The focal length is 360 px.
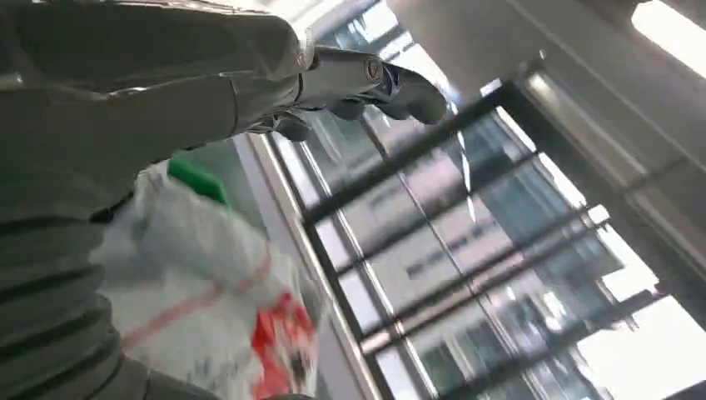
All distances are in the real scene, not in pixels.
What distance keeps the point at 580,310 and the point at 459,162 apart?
1.200 m

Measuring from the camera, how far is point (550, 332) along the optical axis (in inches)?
85.52

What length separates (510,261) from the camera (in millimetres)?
2323

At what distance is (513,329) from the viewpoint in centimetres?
223.3

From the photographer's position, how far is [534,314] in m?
2.220

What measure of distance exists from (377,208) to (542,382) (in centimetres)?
150.7

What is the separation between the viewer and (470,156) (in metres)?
2.543

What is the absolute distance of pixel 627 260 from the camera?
2.143 meters

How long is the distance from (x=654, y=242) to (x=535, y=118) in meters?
1.016

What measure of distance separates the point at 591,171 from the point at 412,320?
4.875 ft

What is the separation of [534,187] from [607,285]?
28.78 inches

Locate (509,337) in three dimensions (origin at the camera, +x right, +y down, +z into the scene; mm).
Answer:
(944, 849, 2228)

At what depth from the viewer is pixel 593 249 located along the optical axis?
2207 mm

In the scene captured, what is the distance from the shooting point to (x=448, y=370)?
2273 mm

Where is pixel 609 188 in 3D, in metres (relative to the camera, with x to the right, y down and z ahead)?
(1.528, -0.081, 2.158)

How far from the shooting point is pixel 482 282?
2332 mm

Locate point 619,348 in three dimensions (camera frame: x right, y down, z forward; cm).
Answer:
(150.5, 84.7, 203.3)

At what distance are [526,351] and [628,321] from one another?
0.595 meters
